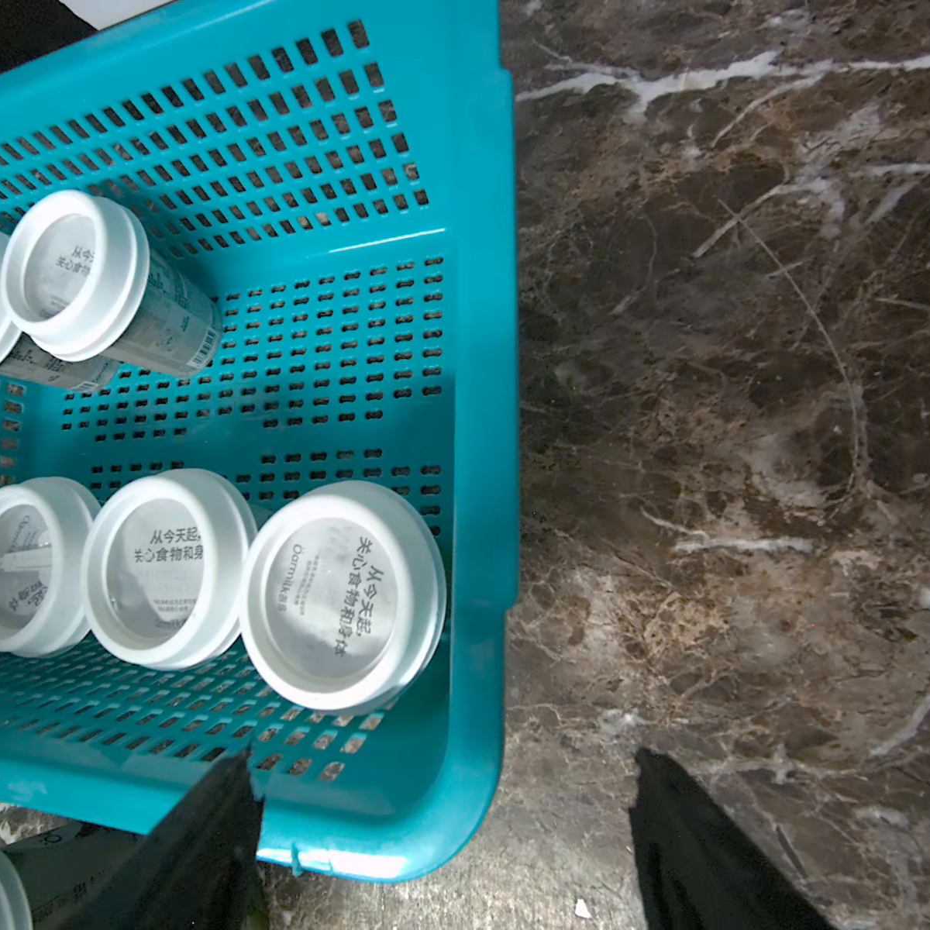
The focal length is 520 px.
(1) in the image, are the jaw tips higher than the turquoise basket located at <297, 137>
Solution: no
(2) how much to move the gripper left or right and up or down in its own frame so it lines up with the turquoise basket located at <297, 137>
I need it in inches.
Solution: 2.5 in left; 4.3 in up
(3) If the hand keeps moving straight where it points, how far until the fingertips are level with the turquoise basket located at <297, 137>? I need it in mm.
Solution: about 206 mm
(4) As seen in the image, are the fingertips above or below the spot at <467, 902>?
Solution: above
